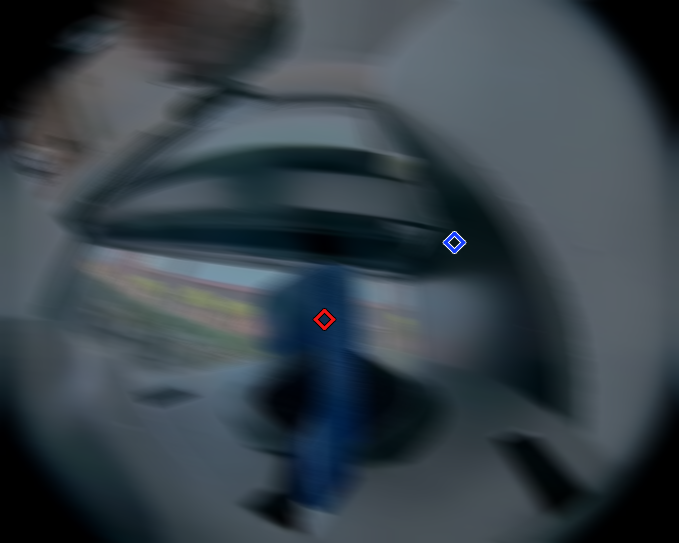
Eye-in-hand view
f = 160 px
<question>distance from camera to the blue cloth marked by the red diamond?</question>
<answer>roughly 9.7 cm</answer>
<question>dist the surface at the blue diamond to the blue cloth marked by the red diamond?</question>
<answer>roughly 11.7 cm</answer>
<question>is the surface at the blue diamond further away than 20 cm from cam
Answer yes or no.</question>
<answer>no</answer>
